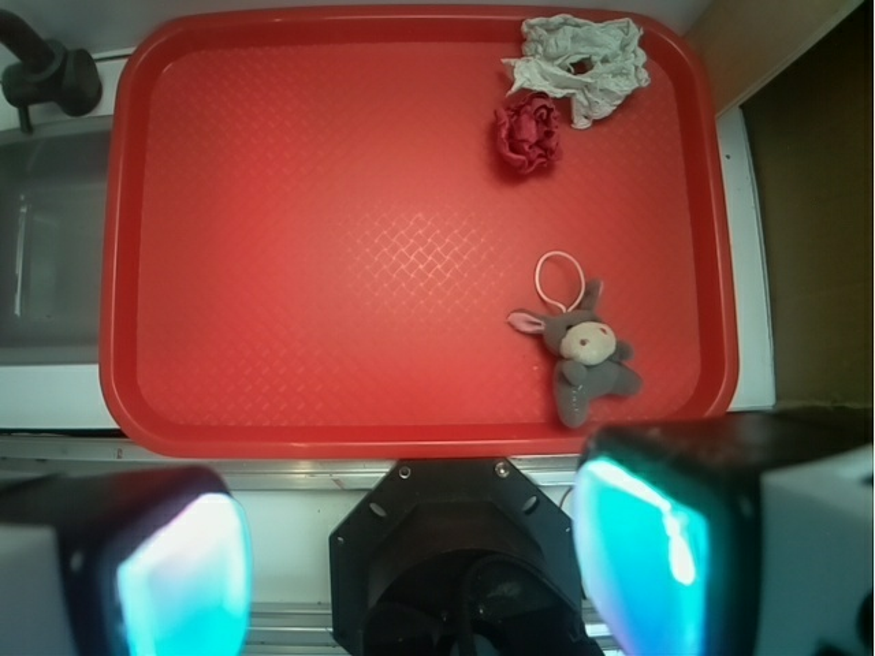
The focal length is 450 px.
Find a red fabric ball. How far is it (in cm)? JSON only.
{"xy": [529, 137], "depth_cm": 25.8}
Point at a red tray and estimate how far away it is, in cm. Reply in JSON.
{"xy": [342, 246], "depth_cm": 29.5}
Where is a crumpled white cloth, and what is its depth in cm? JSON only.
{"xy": [581, 62], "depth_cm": 28.5}
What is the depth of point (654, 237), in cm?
29.4
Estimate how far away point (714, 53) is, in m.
0.275
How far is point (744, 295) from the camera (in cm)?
29.9
